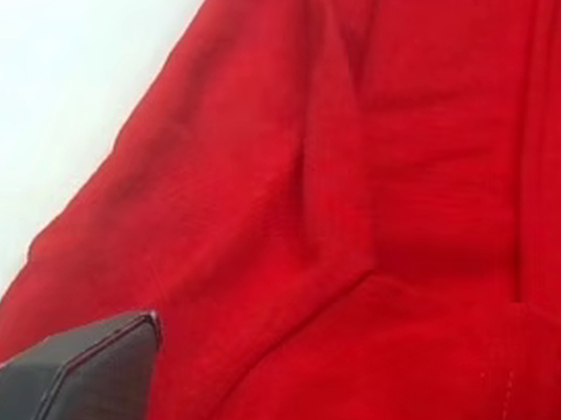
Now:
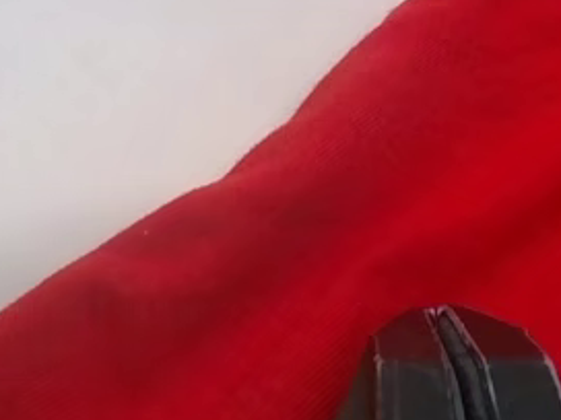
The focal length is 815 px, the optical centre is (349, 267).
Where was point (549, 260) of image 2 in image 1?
[163, 406]
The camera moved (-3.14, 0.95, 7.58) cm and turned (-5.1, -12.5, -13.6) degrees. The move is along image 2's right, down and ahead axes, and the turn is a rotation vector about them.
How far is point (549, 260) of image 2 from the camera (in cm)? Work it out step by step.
Match in image 1: (163, 406)
Lens distortion: small
Without the rotation = (163, 406) rotated by (5.1, 12.5, 13.6) degrees = (325, 305)
Parallax in x = 325 - 549 = -224 px
Pixels from centre = 325 - 349 = -24 px
Depth = (focal length * move right - pixels from centre * move ahead) / parallax = (815 * (-3.14) - (-24) * 7.58) / (-224) = (-2559.1 - (-181.92)) / (-224) = -2377.18 / (-224) = 10.6 cm
